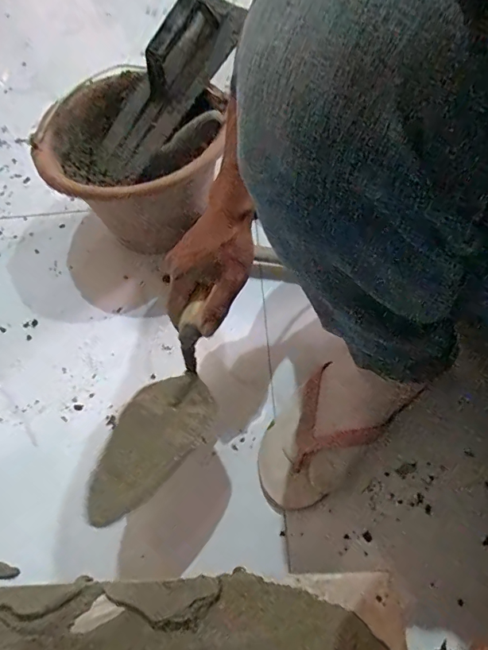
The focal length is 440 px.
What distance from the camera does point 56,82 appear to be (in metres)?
1.181

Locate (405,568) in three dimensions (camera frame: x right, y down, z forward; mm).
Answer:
(159, 239, 435)

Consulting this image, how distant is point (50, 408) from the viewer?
1.767ft

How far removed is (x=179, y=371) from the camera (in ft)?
1.857

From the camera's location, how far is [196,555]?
1.452 feet

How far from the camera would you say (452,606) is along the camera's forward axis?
1.358 feet

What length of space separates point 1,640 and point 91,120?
0.600 m

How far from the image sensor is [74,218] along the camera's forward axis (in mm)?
719

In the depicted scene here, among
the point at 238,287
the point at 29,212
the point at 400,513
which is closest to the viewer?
the point at 238,287

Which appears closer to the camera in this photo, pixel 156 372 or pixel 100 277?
pixel 156 372

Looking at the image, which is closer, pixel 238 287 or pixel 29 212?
pixel 238 287

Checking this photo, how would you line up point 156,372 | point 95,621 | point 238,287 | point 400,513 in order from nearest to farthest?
point 95,621 < point 238,287 < point 400,513 < point 156,372

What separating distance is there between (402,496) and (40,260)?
0.589 m

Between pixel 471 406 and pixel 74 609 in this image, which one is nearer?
pixel 74 609

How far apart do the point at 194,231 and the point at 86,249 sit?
33.4 centimetres

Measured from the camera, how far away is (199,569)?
0.438 meters

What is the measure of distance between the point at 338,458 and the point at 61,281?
0.457m

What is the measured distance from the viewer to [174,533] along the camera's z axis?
459mm

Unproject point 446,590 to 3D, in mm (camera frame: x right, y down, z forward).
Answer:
(193, 253, 422)

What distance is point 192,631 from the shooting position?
0.298 metres

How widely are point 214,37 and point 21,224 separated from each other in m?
0.412

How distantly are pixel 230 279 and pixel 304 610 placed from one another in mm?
265

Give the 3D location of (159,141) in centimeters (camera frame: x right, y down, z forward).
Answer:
(-12.0, -26.1, 62.9)
